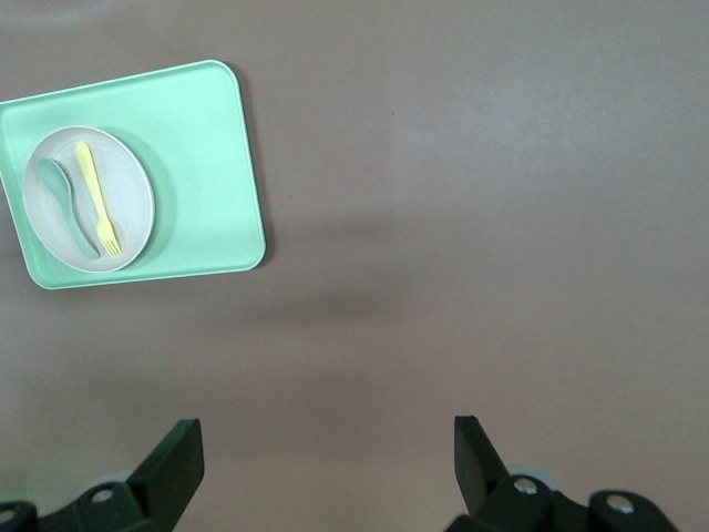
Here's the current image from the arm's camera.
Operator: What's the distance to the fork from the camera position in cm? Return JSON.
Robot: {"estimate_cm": 59.0}
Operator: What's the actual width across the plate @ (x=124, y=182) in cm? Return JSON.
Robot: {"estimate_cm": 18.9}
